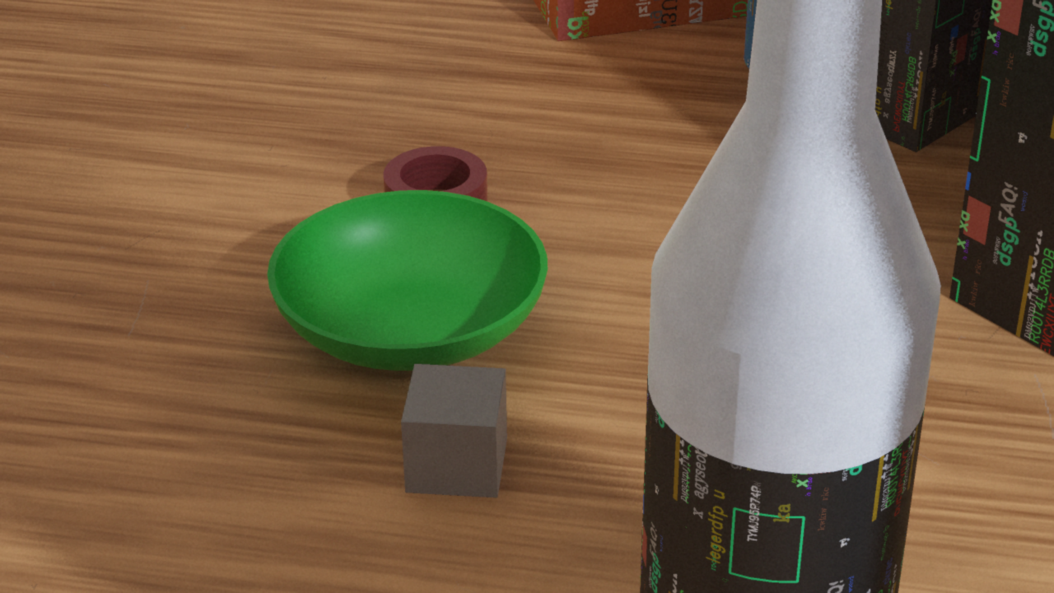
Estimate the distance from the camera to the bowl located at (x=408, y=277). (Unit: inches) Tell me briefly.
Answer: The camera is 32.6 inches from the bowl located at (x=408, y=277).
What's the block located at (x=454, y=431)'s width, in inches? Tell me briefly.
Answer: 1.6 inches wide.
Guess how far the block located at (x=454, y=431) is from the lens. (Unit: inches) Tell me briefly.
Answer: Around 27.5 inches.
